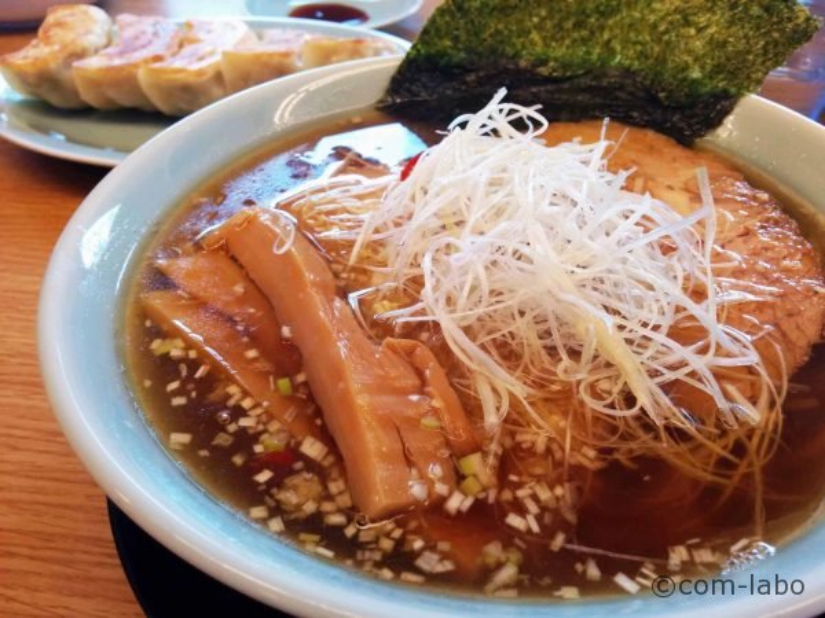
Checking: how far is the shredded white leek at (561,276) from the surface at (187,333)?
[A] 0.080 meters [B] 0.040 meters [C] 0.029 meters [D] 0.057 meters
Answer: [A]
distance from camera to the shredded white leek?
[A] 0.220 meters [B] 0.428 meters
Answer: [A]
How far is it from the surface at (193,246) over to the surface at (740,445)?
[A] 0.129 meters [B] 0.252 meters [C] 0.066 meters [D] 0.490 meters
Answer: [A]
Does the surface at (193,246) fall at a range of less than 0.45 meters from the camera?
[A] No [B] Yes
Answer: [B]
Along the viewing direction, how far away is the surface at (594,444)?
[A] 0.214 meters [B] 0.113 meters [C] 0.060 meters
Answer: [A]
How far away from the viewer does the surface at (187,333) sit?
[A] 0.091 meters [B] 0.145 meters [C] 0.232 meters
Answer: [C]
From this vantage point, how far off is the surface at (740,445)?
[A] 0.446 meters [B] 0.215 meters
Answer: [B]
